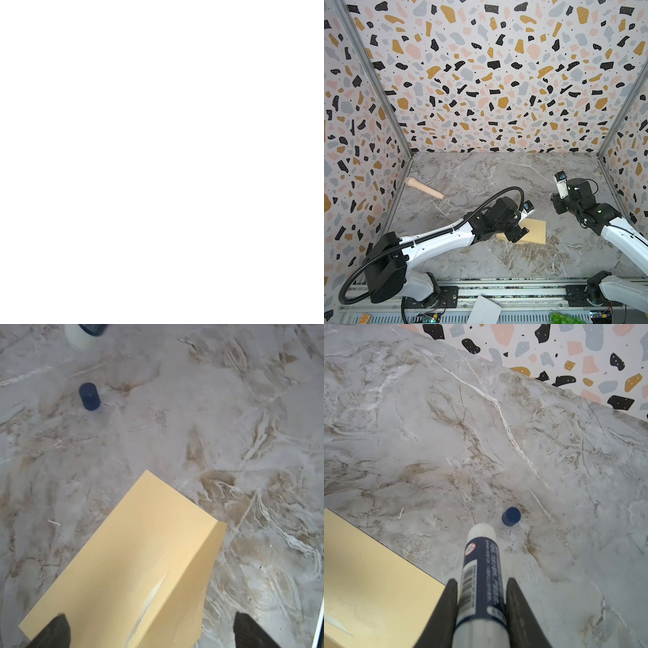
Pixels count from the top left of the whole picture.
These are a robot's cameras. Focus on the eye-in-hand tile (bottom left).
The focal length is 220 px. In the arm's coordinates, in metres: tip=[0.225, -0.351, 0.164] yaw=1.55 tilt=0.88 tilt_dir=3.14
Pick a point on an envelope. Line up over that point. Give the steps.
Envelope: pixel (132, 563)
Where the gripper would land: (154, 618)
Offset right in the image ≈ -0.024 m
Offset up in the image ≈ 0.053 m
Image right, in the arm's axes = (cos(yaw), sin(yaw)) = (cos(1.55), sin(1.55)) = (0.021, 1.000)
Image up, in the arm's axes = (-sin(yaw), cos(yaw)) = (-1.000, 0.021)
Move = offset right · image right + offset up · image up = -0.024 · (0.021, 1.000) + 0.053 · (-1.000, 0.021) = (-0.054, -0.023) m
New position = tip + move = (0.225, -0.351) + (-0.054, -0.023) = (0.171, -0.374) m
Length of the move = √((-0.054)² + (-0.023)²) = 0.059 m
Lined up before the move (within 0.02 m)? 0.059 ≥ 0.02, so no
